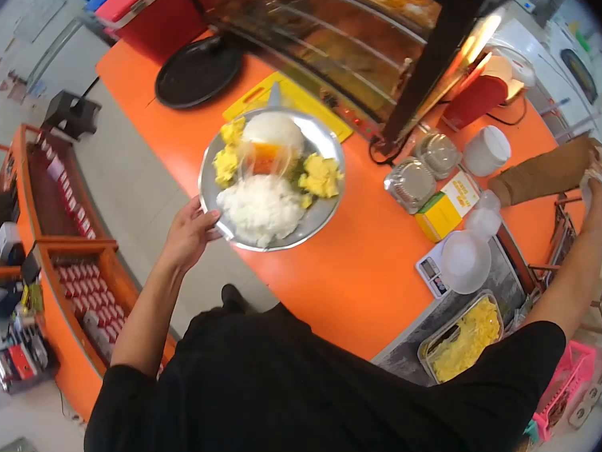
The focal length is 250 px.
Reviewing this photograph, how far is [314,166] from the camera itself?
0.35m

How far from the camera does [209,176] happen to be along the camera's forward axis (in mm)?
379

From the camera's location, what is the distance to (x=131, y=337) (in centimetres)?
28.8

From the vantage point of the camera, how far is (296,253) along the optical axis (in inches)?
31.46

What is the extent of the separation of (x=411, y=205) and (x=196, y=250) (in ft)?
1.78

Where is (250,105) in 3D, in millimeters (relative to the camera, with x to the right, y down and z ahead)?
(-157, -389, 713)

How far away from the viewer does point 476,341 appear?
546 millimetres

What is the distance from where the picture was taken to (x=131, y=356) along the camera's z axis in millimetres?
278

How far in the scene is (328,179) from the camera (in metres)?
0.34

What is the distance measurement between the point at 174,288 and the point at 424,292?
0.65m

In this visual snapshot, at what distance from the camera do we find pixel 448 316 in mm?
597

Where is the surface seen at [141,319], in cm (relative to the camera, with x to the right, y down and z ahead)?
(-24.2, 14.2, 29.8)

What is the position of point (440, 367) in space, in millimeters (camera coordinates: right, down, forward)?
(442, 426, 573)

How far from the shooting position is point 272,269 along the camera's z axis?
85.0 cm
